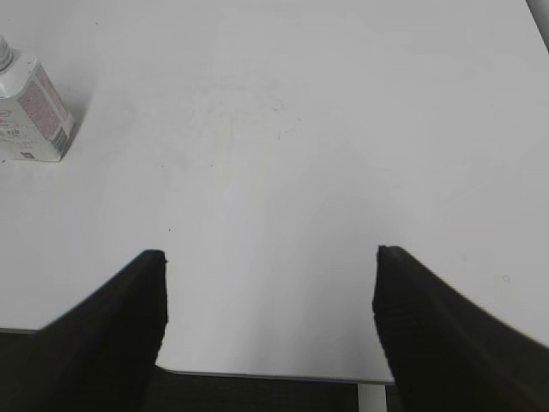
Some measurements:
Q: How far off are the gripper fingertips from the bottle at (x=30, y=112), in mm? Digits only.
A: 334
